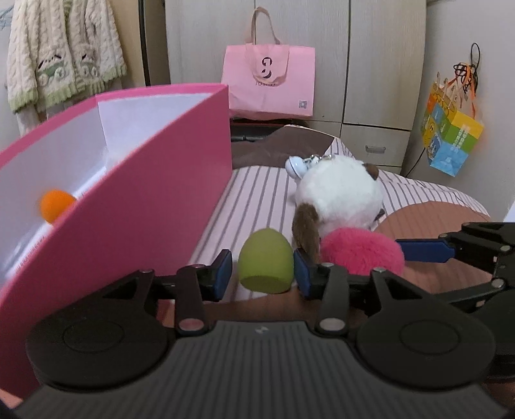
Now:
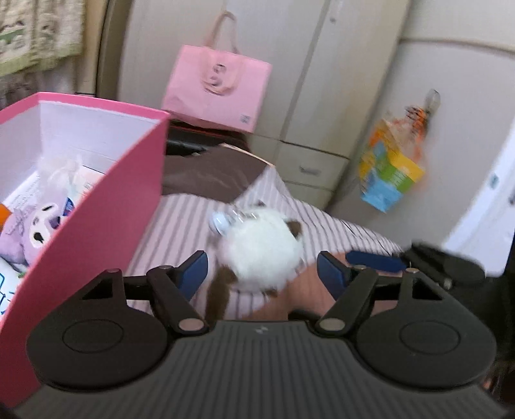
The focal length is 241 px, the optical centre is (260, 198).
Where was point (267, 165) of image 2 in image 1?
[334, 138]
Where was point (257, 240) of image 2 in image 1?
[335, 179]
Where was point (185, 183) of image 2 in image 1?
[255, 161]
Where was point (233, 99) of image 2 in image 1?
[287, 87]
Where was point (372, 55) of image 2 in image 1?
[407, 22]
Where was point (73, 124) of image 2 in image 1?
[134, 116]
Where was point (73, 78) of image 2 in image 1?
hidden
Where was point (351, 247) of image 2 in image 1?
[429, 201]
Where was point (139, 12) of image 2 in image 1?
[173, 25]
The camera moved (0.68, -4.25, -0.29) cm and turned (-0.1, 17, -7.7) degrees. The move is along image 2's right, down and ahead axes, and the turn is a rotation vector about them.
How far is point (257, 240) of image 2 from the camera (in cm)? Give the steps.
In image 1: (335, 179)
Lens distortion: small
Without the rotation = (335, 179) rotated by (0.1, -17, 7.7) degrees = (263, 185)
Parallax in y = 185 − 240 = -55 px
Pixels from centre = 185 − 198 = -13 px
Depth = (focal length × move down − pixels from centre × move ahead) ÷ parallax = (241 × (-4.25) − (-13) × (-0.29)) ÷ (-55) = (-1024.25 − 3.77) ÷ (-55) = -1028.02 ÷ (-55) = 18.7 cm
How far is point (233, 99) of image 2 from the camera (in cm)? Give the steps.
In image 1: (287, 87)
Lens distortion: too large to triangulate
Depth by eye ≈ 72.2 cm
